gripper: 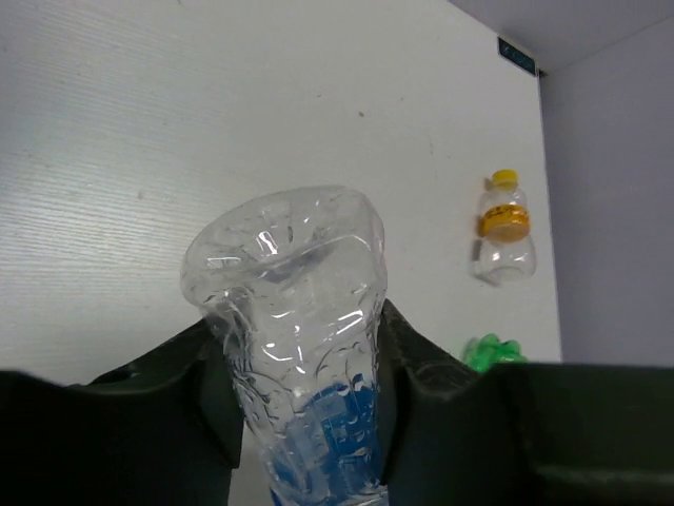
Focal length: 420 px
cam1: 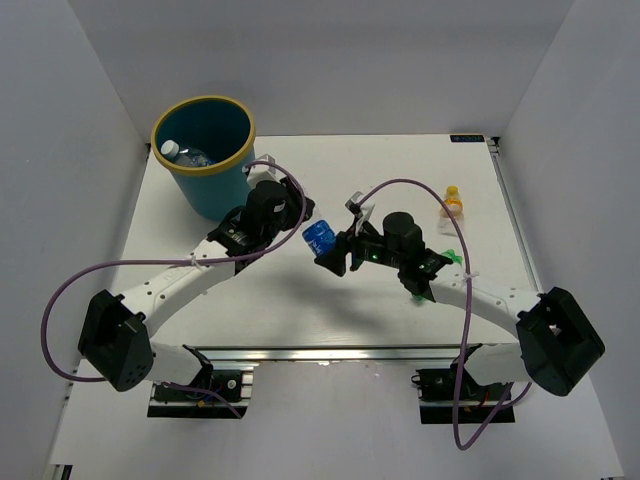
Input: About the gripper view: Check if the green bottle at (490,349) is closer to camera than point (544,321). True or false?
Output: true
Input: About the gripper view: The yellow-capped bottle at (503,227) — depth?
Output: 0.517 m
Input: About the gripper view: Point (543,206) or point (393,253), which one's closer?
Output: point (393,253)
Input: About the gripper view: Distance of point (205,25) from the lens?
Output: 0.360 m
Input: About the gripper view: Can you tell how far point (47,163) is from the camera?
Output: 0.282 m
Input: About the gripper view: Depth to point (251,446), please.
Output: 0.342 m
